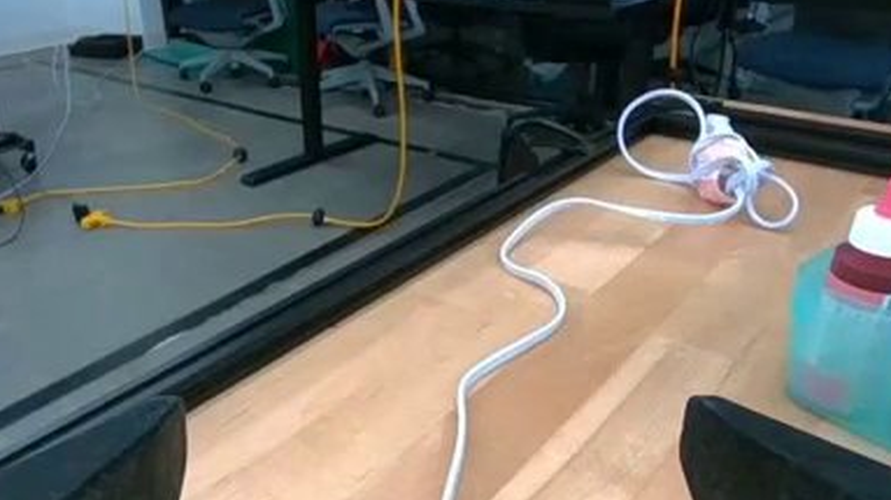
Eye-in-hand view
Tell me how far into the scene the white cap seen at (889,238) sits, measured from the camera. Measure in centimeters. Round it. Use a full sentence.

Seen from the camera, the white cap seen at (889,238) lies at a depth of 32 cm.

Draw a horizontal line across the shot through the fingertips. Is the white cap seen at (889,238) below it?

No.

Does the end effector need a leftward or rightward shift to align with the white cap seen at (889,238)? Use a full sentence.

To center on the white cap seen at (889,238), the arm must translate right.

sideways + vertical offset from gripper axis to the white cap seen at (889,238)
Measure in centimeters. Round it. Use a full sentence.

To center the white cap seen at (889,238) on the tool axis, the gripper moves 21 cm right and 3 cm down.

